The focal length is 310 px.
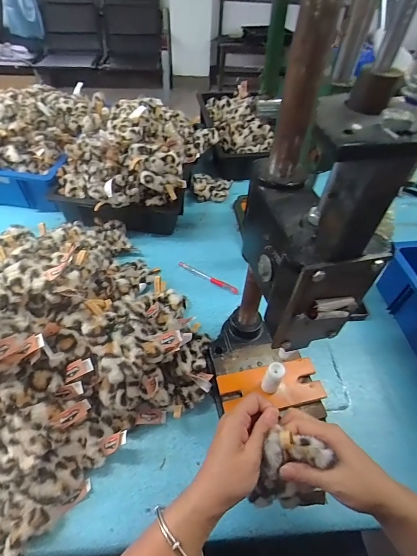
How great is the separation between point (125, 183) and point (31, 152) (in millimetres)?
283

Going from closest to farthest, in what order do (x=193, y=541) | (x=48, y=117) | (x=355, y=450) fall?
(x=193, y=541) → (x=355, y=450) → (x=48, y=117)

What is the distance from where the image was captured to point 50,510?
39.8 centimetres

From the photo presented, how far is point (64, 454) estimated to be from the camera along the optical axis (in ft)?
1.407

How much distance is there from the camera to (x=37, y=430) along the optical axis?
40.7 centimetres

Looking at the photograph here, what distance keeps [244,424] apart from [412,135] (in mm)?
313

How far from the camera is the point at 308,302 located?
27.6 cm

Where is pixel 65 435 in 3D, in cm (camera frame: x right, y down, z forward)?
(-19.7, 21.7, 42.4)

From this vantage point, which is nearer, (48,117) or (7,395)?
(7,395)

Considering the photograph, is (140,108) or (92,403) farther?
(140,108)

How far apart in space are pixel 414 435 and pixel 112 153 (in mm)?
764

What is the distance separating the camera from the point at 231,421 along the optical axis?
0.345 m

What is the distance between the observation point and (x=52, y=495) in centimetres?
40.5

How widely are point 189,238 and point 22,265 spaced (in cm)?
39.8

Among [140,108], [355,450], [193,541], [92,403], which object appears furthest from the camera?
[140,108]

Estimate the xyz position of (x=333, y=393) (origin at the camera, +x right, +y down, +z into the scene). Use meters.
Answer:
(0.215, 0.200, 0.532)

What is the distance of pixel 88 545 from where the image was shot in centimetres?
39.6

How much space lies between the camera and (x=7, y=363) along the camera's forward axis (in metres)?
0.413

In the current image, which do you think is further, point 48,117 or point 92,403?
point 48,117

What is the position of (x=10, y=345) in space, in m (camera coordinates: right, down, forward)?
(-0.256, 0.087, 0.398)

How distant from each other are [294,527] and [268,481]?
13.1cm

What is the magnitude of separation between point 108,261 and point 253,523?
499mm

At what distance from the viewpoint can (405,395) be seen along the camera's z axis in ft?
1.867
